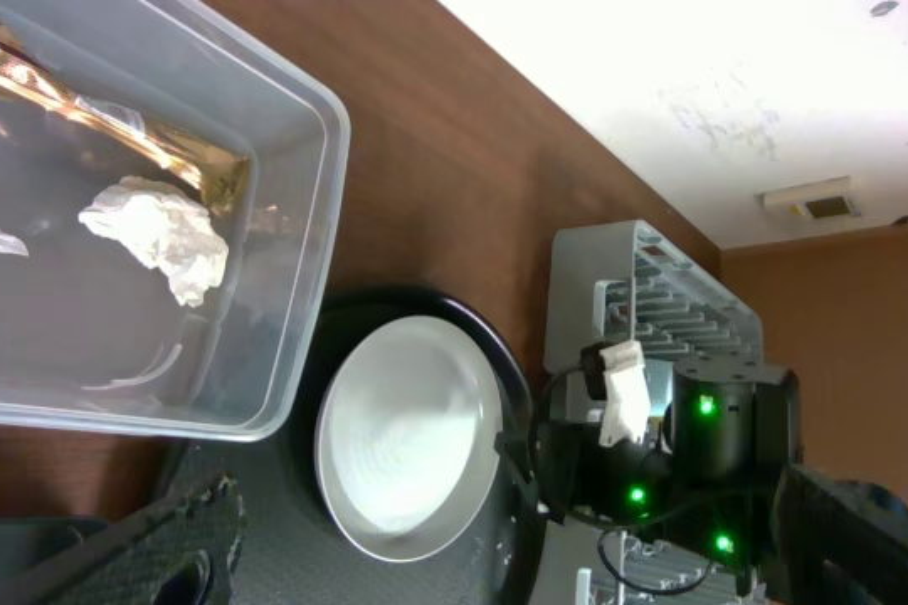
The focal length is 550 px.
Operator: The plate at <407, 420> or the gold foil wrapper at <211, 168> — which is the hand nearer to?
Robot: The gold foil wrapper.
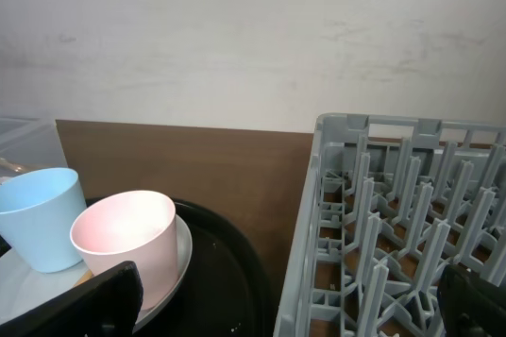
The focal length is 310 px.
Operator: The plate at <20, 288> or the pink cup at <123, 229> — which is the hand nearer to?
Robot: The pink cup.
